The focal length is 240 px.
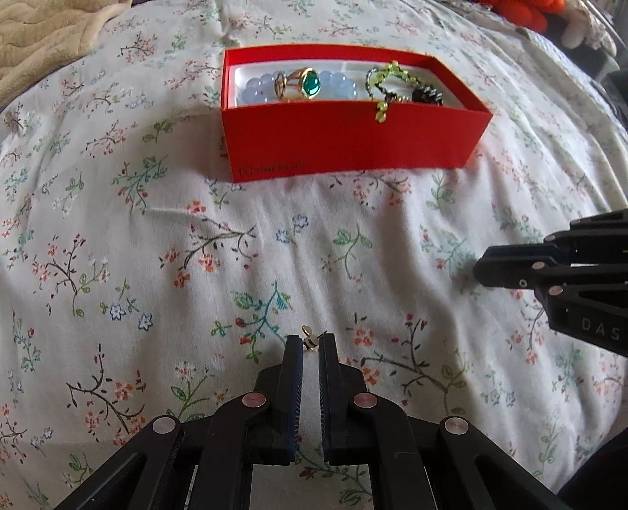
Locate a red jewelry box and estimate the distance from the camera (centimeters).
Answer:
(353, 137), 16.2 centimeters

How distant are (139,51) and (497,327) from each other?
0.478 meters

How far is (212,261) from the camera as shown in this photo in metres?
0.147

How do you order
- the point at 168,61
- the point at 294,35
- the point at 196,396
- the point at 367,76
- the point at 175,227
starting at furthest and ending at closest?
the point at 294,35 > the point at 168,61 > the point at 367,76 > the point at 175,227 > the point at 196,396

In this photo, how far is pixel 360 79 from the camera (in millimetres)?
185

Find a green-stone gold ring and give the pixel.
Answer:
[308, 82]

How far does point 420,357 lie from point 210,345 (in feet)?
0.349

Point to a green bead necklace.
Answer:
[387, 79]

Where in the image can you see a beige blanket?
(47,39)

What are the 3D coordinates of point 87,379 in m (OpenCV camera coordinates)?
(-0.127, 0.065, 0.113)

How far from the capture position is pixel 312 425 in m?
0.117

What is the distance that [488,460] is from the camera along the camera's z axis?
49 millimetres

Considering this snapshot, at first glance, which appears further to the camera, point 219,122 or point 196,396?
point 219,122

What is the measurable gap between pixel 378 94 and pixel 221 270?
0.156m

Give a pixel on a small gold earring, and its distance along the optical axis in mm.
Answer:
(309, 339), 136 mm

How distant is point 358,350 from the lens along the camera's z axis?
140 mm

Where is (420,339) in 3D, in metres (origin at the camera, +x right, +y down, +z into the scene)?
(0.056, 0.040, 0.142)

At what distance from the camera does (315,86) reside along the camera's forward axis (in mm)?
161

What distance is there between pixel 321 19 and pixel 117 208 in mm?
361

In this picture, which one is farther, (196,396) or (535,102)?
(535,102)

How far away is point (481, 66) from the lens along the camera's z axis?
303 millimetres

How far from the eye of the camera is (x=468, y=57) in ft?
1.011
